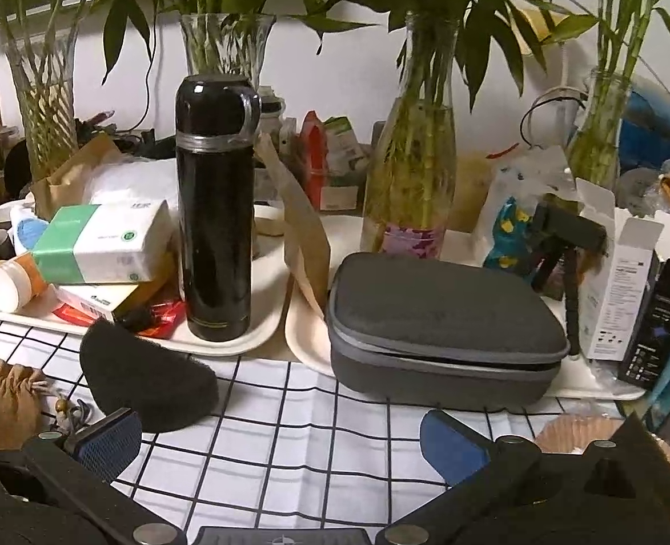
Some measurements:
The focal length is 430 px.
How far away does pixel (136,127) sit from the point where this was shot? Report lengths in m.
0.979 m
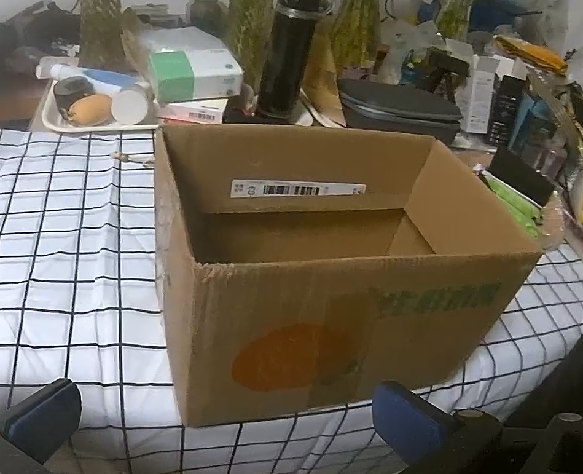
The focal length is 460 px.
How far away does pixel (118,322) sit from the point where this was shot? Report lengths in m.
0.374 m
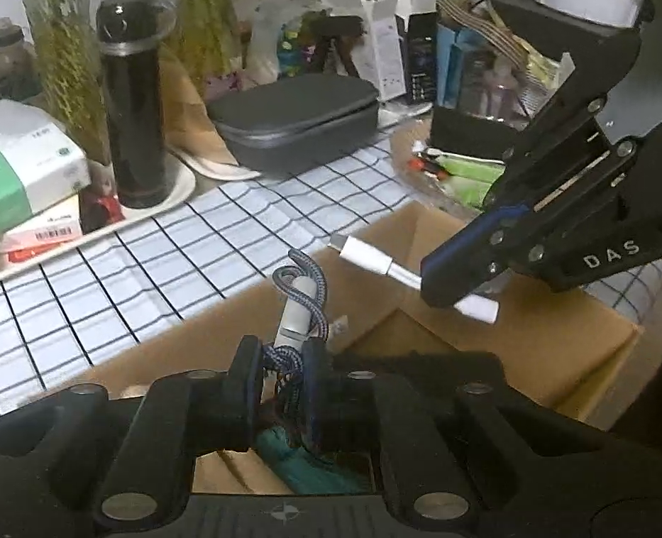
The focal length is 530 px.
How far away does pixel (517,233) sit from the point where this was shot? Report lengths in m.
0.190 m
